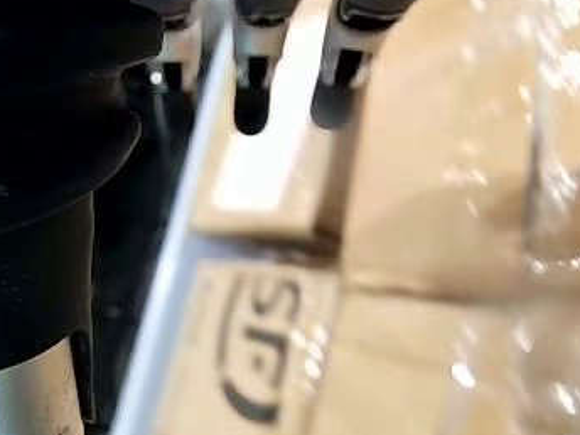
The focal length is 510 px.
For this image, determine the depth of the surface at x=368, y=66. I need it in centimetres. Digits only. 16.6
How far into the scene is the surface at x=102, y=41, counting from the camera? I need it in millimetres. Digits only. 55
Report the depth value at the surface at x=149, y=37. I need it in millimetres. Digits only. 64
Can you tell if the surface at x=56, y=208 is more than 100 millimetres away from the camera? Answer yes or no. No
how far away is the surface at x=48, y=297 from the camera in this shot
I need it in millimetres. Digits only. 71
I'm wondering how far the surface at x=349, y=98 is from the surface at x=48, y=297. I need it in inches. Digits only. 5.2
